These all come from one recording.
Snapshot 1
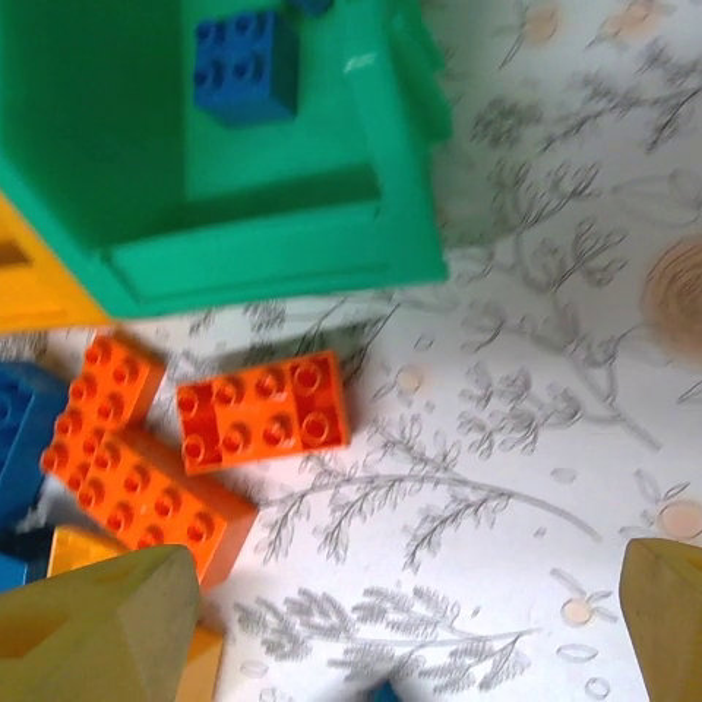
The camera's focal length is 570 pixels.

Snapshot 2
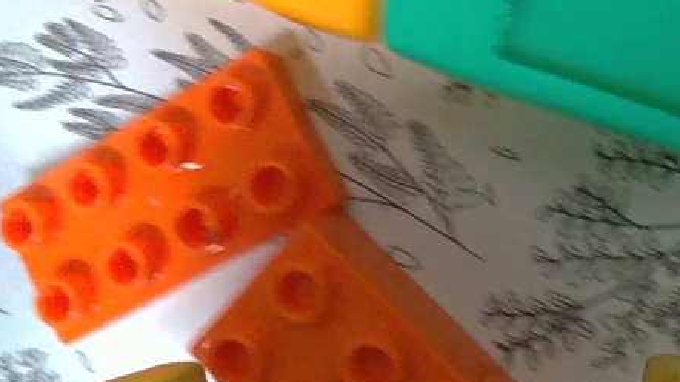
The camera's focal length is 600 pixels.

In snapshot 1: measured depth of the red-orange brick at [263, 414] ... 19.1 centimetres
